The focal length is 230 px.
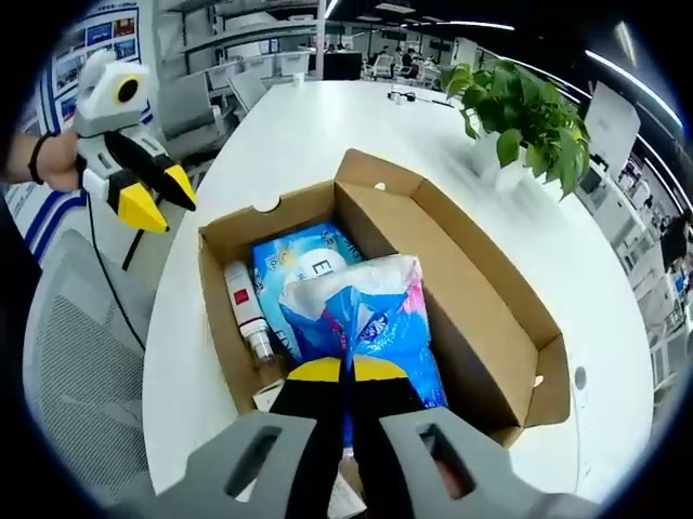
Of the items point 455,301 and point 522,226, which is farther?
point 522,226

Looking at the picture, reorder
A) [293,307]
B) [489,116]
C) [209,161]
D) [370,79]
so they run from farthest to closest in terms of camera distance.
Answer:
[370,79] → [209,161] → [489,116] → [293,307]

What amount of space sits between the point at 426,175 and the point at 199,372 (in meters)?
0.49

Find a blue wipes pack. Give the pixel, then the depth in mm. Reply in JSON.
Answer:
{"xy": [295, 268], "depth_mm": 231}

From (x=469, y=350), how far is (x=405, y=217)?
16.3 centimetres

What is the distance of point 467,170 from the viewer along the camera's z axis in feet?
1.52

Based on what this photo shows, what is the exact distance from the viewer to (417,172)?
0.43 m

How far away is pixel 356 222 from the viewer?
0.23 m

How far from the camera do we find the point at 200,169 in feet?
5.11

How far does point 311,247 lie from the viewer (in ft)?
0.81

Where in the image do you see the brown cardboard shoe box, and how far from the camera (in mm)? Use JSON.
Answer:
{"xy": [455, 282], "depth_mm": 193}

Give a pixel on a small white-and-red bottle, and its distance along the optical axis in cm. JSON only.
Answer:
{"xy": [244, 315], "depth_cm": 19.9}

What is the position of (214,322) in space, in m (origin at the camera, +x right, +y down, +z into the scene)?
(-0.098, 0.050, 0.143)

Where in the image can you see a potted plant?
(520, 109)

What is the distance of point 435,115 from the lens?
2.425ft

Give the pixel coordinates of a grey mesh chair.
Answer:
[76, 369]

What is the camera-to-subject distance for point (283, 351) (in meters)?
0.20

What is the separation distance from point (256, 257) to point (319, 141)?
15.19 inches

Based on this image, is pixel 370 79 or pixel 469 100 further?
pixel 370 79

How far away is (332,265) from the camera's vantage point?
236 mm

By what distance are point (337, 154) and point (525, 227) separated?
0.42 meters

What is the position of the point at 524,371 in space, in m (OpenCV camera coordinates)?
(0.162, 0.106, 0.141)

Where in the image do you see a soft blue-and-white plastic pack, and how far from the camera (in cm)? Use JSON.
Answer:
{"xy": [368, 314], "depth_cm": 11.0}
